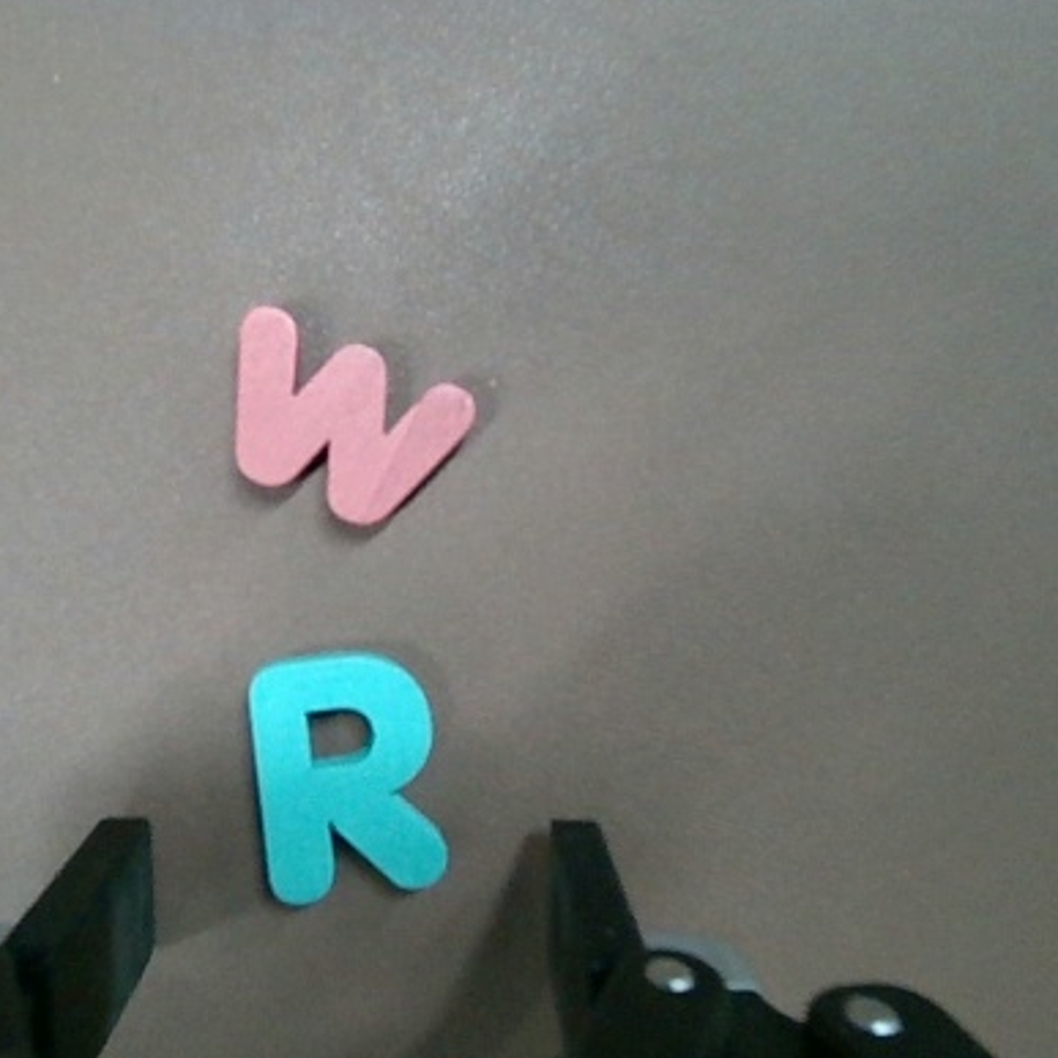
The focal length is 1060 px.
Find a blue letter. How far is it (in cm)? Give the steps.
Position in the image: (345, 794)
Opposite edges: (332, 654), (356, 849)
Span in pixels = sqrt((356 - 332)**2 + (849 - 654)**2) = 196 px
True span ~ 2.8 cm
Distance from the camera = focal length * true span / span in pixels = 1060 * 2.8 / 196 = 15.1 cm
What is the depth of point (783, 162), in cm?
16.4
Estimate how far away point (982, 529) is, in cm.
16.5
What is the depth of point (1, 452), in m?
0.15
